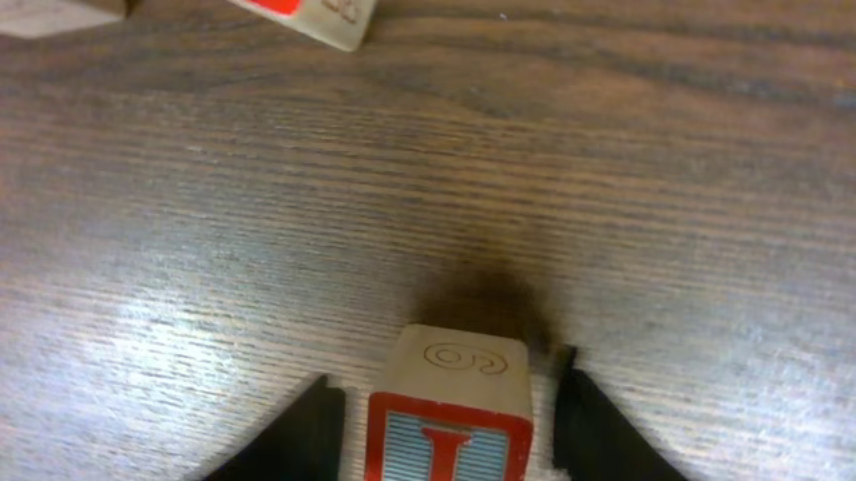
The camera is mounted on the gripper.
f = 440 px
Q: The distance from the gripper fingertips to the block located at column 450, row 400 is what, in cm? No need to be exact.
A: about 2 cm
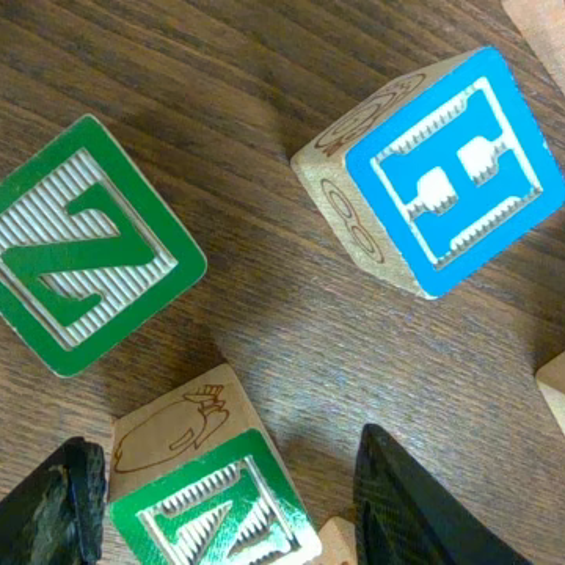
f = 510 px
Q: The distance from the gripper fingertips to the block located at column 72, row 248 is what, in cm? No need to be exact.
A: about 5 cm
